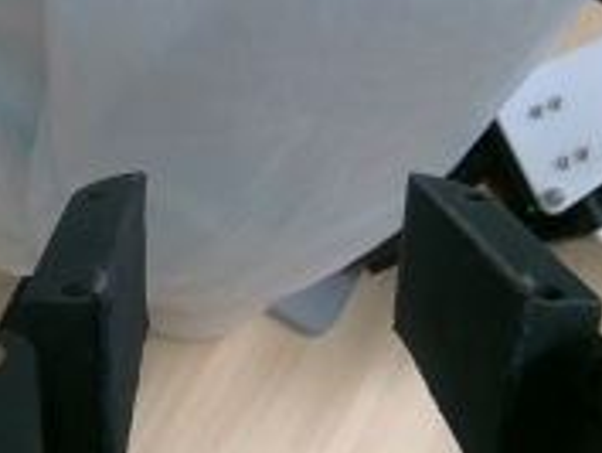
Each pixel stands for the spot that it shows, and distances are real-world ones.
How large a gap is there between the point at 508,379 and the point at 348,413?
0.288 metres

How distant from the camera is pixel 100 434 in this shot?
0.252 feet

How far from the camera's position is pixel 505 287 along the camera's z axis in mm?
81

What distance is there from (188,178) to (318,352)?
205 millimetres

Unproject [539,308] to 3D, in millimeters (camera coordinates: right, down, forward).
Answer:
(23, 8, 76)

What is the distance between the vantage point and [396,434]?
14.24 inches

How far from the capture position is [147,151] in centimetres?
17.4

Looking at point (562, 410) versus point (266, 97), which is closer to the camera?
point (562, 410)

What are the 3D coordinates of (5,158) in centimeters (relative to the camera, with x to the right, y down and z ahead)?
(-8.6, -2.0, 20.5)

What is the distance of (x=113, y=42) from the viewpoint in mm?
155

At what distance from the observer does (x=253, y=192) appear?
0.184 meters

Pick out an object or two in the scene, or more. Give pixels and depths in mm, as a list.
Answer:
- liner bag [205, 32]: 150 mm
- bin liner [256, 32]: 149 mm

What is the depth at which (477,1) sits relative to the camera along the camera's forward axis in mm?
152

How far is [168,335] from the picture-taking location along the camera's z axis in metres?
0.343

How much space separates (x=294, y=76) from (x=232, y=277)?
0.084 metres

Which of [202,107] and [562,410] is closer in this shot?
[562,410]

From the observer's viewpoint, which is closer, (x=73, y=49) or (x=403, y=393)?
(x=73, y=49)

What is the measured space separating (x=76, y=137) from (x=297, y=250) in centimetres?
7.7
